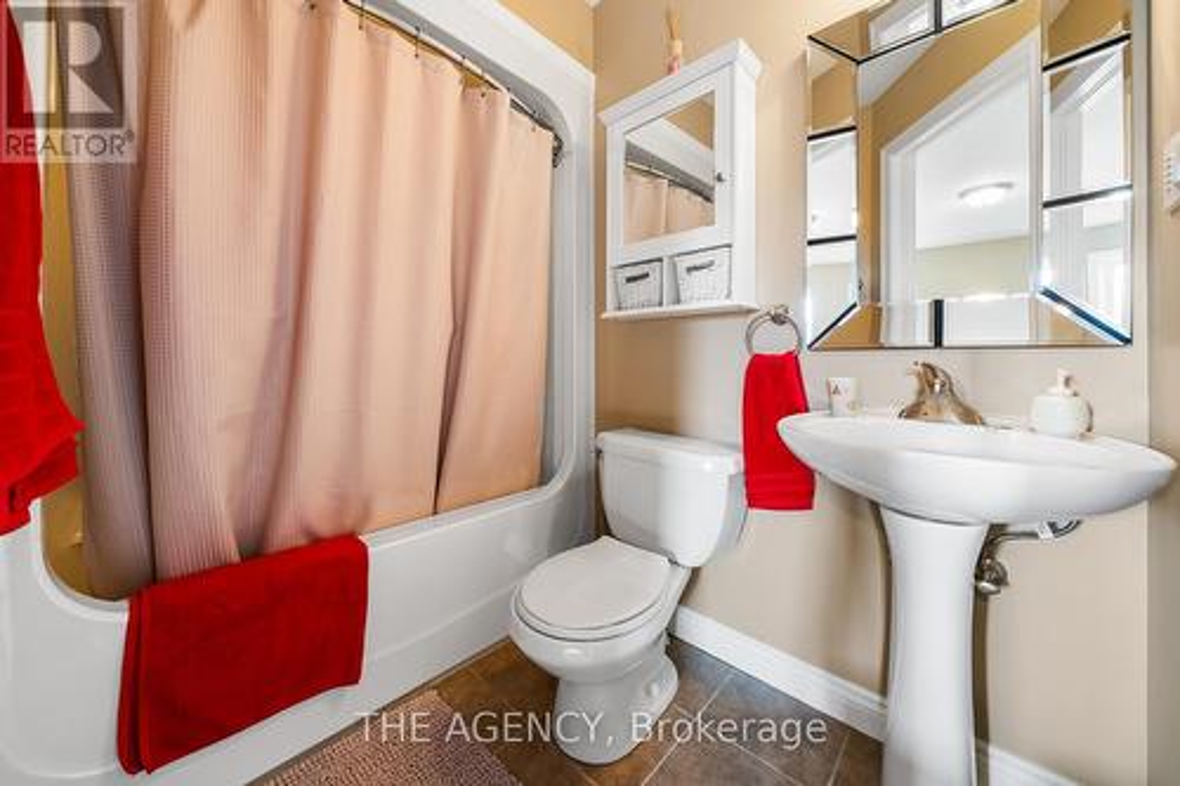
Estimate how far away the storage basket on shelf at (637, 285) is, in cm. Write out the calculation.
Opposite edges: (637, 262), (637, 310)
True span ≈ 15.0 cm
Span in pixels = 310 − 262 = 48 px
Focal length ≈ 460 px
Depth = focal length × true span / span in pixels = 460 × 15.0 / 48 = 143.8 cm
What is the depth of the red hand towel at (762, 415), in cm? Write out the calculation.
Opposite edges: (768, 352), (781, 511)
True span ≈ 39.5 cm
Span in pixels = √((781 − 768)² + (511 − 352)²) = 160 px
Depth = focal length × true span / span in pixels = 460 × 39.5 / 160 = 113.6 cm
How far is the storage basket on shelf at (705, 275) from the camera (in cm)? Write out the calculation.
Opposite edges: (702, 249), (702, 304)
True span ≈ 15.1 cm
Span in pixels = 304 − 249 = 55 px
Depth = focal length × true span / span in pixels = 460 × 15.1 / 55 = 126.3 cm
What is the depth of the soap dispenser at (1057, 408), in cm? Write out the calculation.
Opposite edges: (1061, 369), (1061, 437)
True span ≈ 12.0 cm
Span in pixels = 437 − 369 = 68 px
Depth = focal length × true span / span in pixels = 460 × 12.0 / 68 = 81.2 cm
